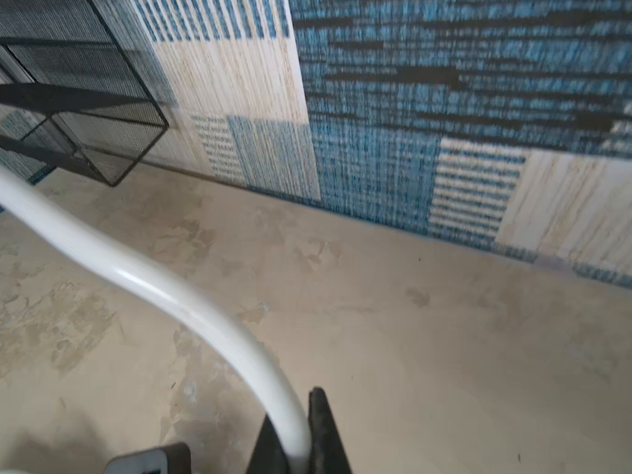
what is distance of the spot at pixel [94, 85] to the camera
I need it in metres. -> 0.47 m
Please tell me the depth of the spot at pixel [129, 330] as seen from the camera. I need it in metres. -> 0.35 m
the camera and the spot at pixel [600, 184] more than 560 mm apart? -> no
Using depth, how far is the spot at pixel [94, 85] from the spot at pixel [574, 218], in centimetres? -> 64 cm
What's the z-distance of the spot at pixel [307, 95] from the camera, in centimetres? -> 33 cm
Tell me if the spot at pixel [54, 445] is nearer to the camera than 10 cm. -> no
